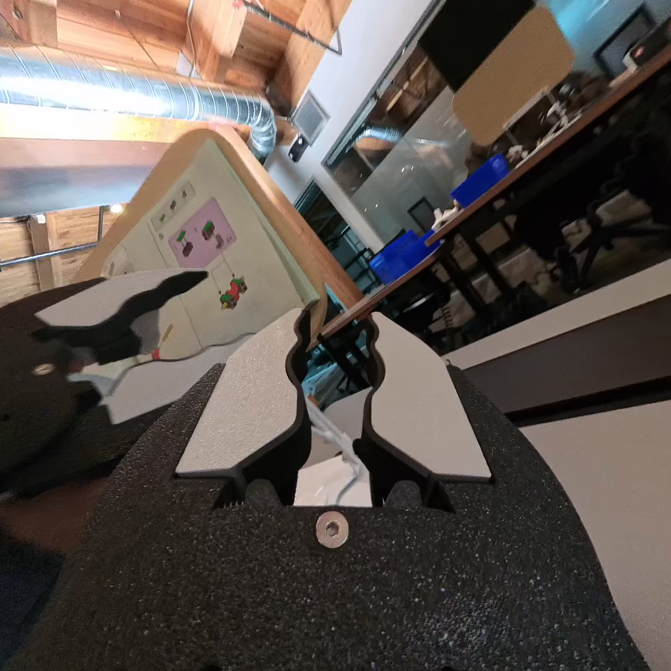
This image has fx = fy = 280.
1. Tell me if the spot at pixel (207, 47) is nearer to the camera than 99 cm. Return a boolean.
False
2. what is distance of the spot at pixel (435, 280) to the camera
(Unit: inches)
Roughly 81.4 in from the viewpoint.
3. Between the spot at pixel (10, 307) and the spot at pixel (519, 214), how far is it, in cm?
196.9 cm or so.
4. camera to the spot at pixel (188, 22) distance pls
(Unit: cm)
About 231.4 cm.
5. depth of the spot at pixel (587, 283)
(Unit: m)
About 1.706 m from the camera.
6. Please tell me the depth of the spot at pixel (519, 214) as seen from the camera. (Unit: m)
Looks like 1.568 m.
